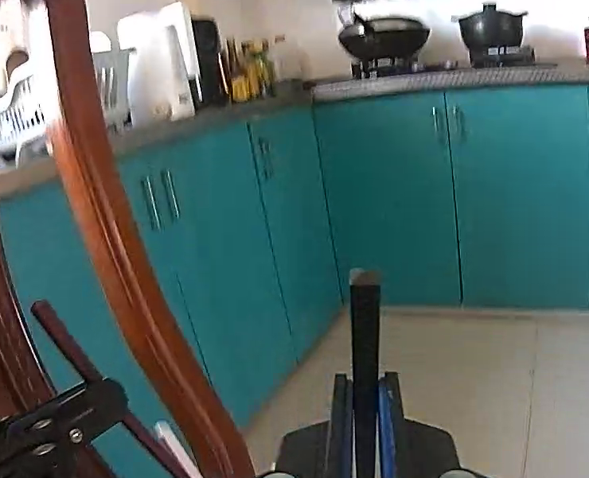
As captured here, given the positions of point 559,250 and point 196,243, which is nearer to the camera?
point 196,243

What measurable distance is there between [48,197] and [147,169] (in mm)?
249

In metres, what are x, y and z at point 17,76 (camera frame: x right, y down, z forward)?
(-0.552, -0.318, 0.813)

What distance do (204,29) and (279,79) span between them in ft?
2.309

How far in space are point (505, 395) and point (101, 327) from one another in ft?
3.179

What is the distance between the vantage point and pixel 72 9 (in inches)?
12.75

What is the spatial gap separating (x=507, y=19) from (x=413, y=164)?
598 mm

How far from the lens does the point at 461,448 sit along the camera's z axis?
100.2 cm

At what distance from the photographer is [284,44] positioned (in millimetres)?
2031

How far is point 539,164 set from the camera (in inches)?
50.37

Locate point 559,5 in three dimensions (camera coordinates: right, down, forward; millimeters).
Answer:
(955, -902, 1497)

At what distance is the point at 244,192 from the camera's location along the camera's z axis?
1224 millimetres

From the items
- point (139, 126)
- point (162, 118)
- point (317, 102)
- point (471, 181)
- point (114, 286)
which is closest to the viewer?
point (114, 286)

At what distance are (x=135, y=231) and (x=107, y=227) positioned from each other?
25 mm

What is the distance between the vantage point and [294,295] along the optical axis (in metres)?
1.431

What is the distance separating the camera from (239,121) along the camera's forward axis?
3.968 ft

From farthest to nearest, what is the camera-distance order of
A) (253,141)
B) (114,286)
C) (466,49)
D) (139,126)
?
(466,49)
(253,141)
(139,126)
(114,286)

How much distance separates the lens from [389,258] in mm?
1601

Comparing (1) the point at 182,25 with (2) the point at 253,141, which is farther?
(2) the point at 253,141

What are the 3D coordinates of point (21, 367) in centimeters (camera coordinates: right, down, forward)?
(-16.6, 7.3, 25.4)

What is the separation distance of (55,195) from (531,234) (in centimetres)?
127.0

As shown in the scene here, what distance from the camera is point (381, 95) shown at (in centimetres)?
143.3
